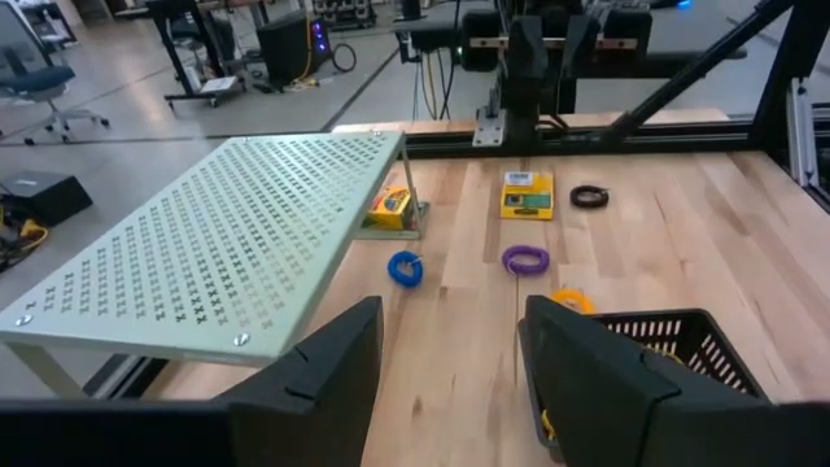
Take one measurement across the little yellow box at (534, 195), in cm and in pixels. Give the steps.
Real size ≈ 7.2 cm
Edge pixels: (502, 194), (553, 196)
Apparent size = √((553 − 502)² + (196 − 194)²) = 51 px
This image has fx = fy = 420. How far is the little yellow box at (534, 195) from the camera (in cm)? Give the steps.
Depth = focal length × real size / apparent size = 420 × 7.2 / 51 = 59.3 cm
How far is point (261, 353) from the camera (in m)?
0.239
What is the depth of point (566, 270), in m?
0.485
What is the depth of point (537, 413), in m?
0.296
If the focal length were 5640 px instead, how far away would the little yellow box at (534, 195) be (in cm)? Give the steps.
Depth = focal length × real size / apparent size = 5640 × 7.2 / 51 = 796.2 cm
